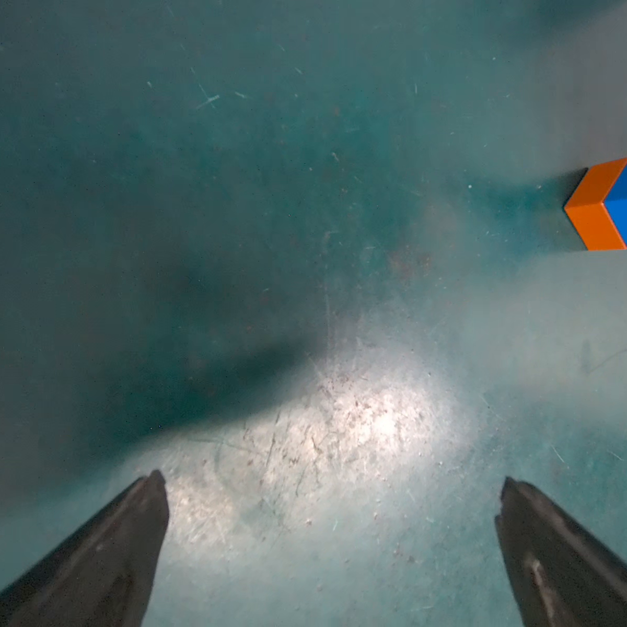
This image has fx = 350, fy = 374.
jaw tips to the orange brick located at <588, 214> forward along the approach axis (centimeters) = 11.3
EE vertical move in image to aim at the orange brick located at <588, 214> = up
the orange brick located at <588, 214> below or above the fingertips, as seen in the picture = above
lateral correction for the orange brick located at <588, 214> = right
